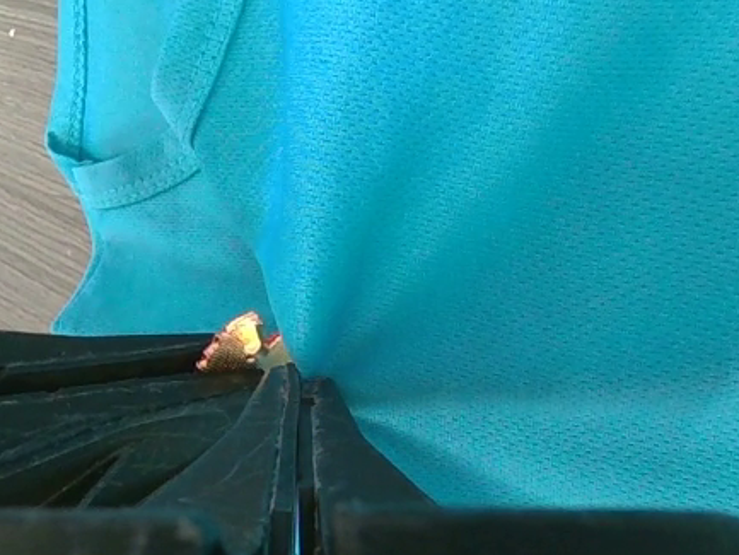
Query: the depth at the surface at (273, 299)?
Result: Around 151 millimeters
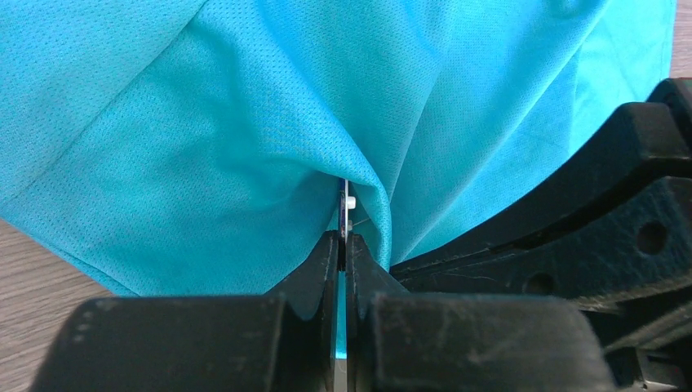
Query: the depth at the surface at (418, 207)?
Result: Around 186 millimeters
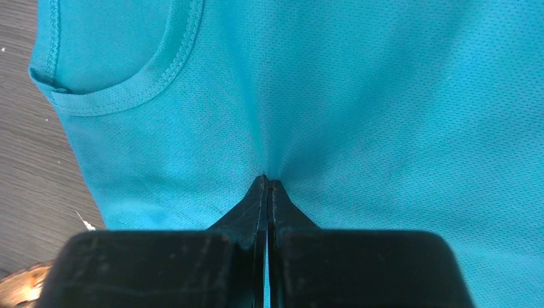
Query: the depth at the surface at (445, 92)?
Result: Around 112 millimeters
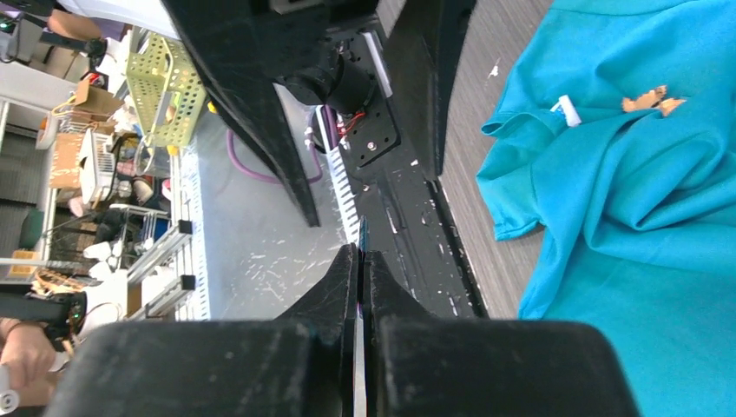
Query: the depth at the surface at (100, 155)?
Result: Around 2506 millimeters
